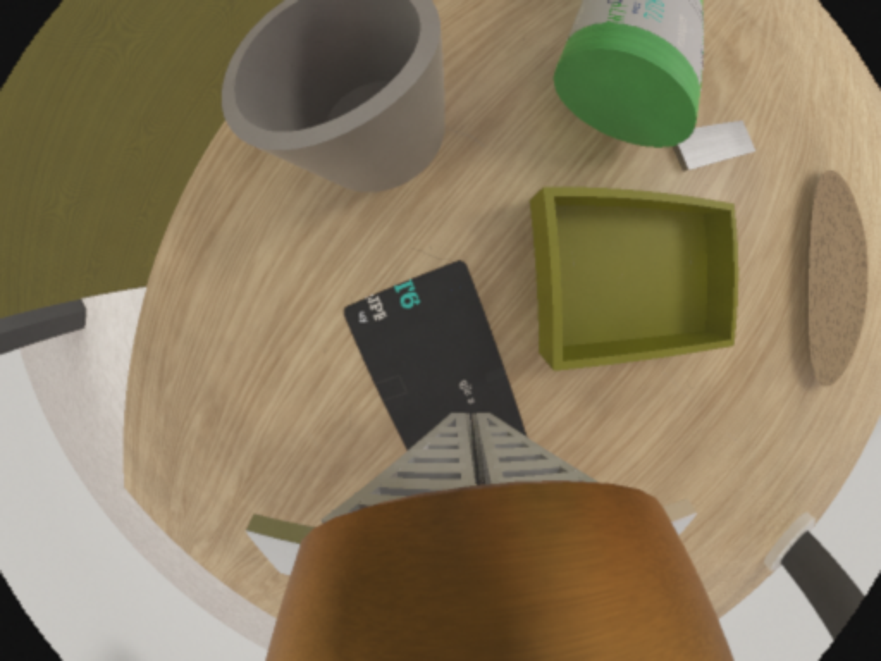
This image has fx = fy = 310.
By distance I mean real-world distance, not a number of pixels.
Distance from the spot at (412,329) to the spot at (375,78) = 4.3 inches
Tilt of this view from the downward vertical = 13°
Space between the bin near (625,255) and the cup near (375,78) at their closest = 1.5 inches
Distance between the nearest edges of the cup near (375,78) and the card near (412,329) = 1.4 inches
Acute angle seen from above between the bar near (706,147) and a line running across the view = 24°
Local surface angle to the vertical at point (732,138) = 90°
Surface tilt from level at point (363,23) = 88°
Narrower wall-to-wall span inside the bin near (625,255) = 2.2 inches
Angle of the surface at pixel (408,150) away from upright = 2°
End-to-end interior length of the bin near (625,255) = 3.3 inches
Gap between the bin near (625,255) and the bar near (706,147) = 0.7 inches
